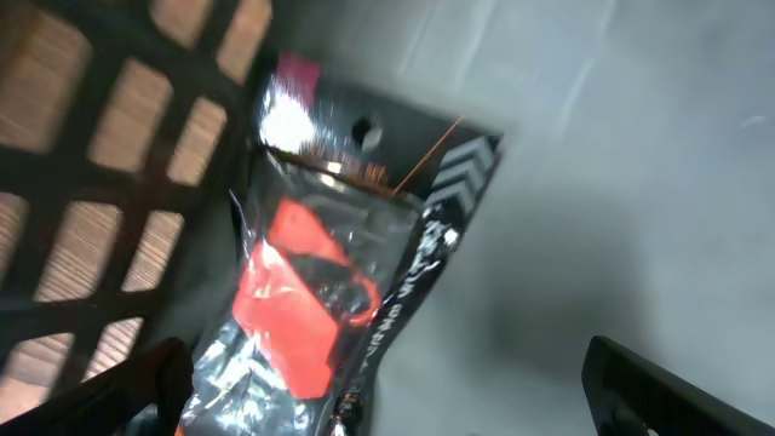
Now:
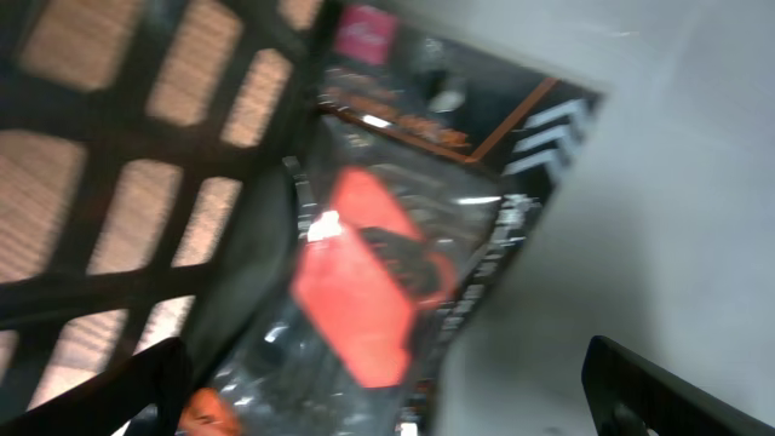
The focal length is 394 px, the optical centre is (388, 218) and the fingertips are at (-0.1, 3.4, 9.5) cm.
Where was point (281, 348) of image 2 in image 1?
[222, 363]
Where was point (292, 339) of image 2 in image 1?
[231, 355]
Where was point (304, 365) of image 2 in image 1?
[242, 379]
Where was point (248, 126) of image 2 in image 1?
[191, 166]
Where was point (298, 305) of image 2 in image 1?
[238, 324]
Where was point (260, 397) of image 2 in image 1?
[203, 410]
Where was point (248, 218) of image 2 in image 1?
[197, 246]
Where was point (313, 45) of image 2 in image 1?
[248, 93]
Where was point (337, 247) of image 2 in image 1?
[270, 272]
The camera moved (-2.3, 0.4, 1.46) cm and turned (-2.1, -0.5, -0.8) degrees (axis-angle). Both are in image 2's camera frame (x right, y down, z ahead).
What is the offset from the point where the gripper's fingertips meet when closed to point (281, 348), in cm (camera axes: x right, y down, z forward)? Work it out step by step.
Same point in image 1: (222, 363)
Lens distortion: small
Without the rotation = (222, 363) rotated by (2.1, 0.5, 0.8) degrees = (226, 344)
Parallax in x = 226 − 281 = -55 px
Pixels from centre = 226 − 388 = -162 px
Depth = (focal length × move right − pixels from centre × move ahead) / parallax = (394 × (-2.3) − (-162) × 1.46) / (-55) = (-906.2 − (-236.52)) / (-55) = -669.68 / (-55) = 12.2 cm
Right of the camera = (x − centre x) × depth / focal length = (281 − 388) × 12.2 / 394 = -3.3 cm
Down from the camera = (y − centre y) × depth / focal length = (348 − 218) × 12.2 / 394 = 4.0 cm
Offset = (right, down, depth) − fingertips = (-3.3, 4.0, 12.2) − (-0.1, 3.4, 9.5) = (-3.2, 0.6, 2.7) cm
If I closed now, would that point be between the fingertips? no
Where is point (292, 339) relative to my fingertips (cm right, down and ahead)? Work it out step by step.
Same point in image 1: (231, 355)
Lens distortion: small
Without the rotation = (231, 355) rotated by (2.1, 0.5, 0.8) degrees = (235, 336)
Parallax in x = 235 − 292 = -57 px
Pixels from centre = 235 − 388 = -153 px
Depth = (focal length × move right − pixels from centre × move ahead) / parallax = (394 × (-2.3) − (-153) × 1.46) / (-57) = (-906.2 − (-223.38)) / (-57) = -682.82 / (-57) = 12.0 cm
Right of the camera = (x − centre x) × depth / focal length = (292 − 388) × 12.0 / 394 = -2.9 cm
Down from the camera = (y − centre y) × depth / focal length = (339 − 218) × 12.0 / 394 = 3.7 cm
Offset = (right, down, depth) − fingertips = (-2.9, 3.7, 12.0) − (-0.1, 3.4, 9.5) = (-2.8, 0.3, 2.5) cm
If I closed now, would that point be between the fingertips? no
